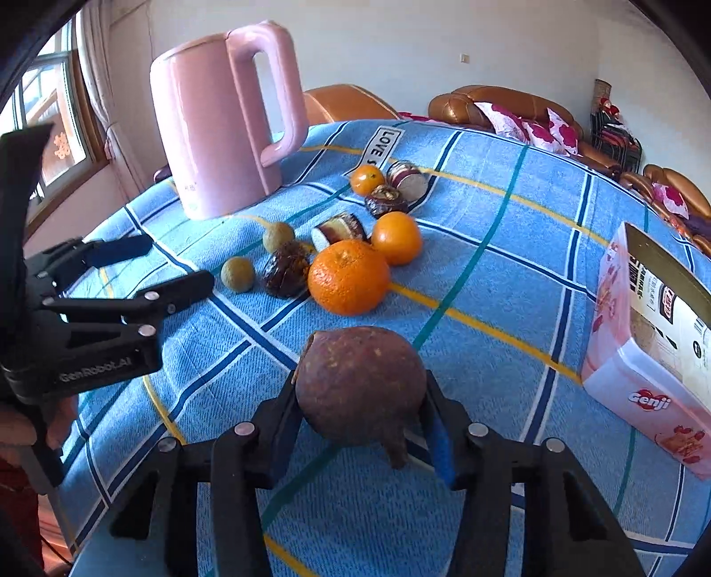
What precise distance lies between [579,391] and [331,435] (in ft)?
0.45

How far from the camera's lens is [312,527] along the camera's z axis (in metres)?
0.08

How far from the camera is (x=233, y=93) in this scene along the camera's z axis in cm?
19.2

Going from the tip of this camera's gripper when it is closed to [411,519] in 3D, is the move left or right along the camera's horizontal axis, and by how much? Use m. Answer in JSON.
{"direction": "right", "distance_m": 0.020}

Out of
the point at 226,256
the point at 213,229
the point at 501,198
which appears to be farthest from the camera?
the point at 213,229

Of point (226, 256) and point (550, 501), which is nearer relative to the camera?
point (550, 501)

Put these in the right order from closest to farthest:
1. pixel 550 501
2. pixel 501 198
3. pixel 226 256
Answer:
1. pixel 550 501
2. pixel 226 256
3. pixel 501 198

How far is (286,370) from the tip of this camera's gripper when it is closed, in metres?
0.04

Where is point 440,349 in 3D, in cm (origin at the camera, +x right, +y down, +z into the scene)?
(4.4, 2.4, 14.2)

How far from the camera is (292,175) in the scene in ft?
1.05

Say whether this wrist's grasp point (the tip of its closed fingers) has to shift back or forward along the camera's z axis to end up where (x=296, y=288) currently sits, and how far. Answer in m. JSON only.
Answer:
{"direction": "forward", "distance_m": 0.036}

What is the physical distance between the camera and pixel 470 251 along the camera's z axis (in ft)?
0.64

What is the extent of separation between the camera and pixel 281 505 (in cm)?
9.0

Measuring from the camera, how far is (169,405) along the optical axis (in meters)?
0.12

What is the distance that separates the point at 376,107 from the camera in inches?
33.41

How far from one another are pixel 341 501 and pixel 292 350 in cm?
8.4

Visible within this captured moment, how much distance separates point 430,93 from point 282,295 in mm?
2536

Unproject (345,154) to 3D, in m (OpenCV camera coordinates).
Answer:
(-0.016, -0.189, 0.303)

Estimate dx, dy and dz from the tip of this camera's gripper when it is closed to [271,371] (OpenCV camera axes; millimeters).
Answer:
(-48, -1, 9)

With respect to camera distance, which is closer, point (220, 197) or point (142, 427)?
point (142, 427)

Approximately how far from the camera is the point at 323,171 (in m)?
0.30

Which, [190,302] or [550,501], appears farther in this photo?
[190,302]

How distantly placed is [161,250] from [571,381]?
37.4 cm

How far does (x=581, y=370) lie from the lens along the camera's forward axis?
4.74 inches

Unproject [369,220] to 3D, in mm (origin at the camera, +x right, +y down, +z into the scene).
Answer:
(9, -75, 233)

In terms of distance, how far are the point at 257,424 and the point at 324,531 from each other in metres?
0.06

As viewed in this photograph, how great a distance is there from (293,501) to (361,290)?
10.9cm
